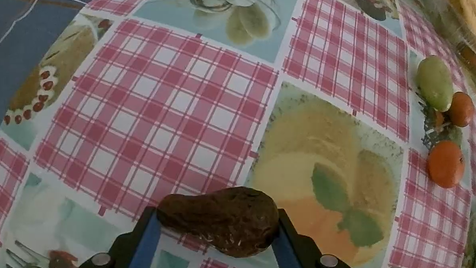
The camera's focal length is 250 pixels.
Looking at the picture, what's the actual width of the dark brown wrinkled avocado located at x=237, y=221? 2.8 centimeters
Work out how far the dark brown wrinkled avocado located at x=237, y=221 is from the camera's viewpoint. 10.1 centimeters
